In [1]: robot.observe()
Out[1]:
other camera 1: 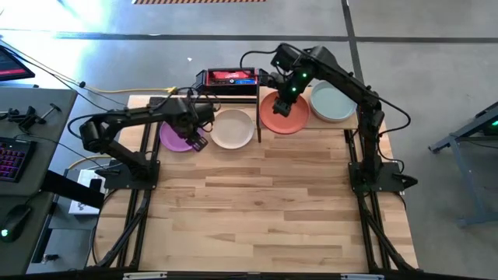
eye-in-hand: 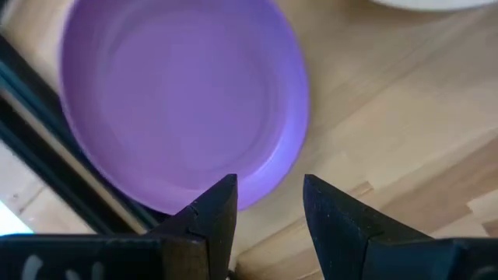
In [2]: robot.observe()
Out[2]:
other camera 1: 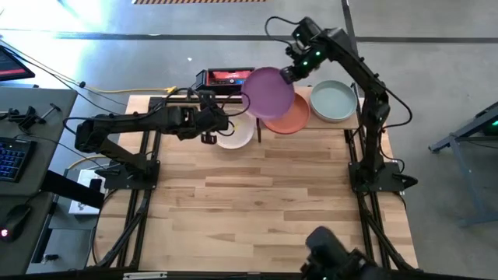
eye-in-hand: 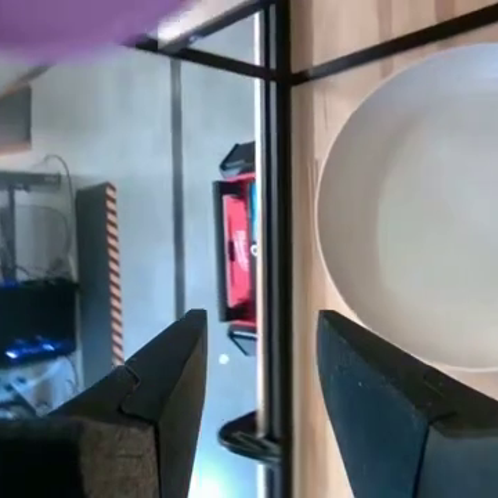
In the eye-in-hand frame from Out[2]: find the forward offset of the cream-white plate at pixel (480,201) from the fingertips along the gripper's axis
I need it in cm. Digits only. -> 18.6
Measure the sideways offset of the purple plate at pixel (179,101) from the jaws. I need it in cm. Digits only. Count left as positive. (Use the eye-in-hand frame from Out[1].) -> +7.0
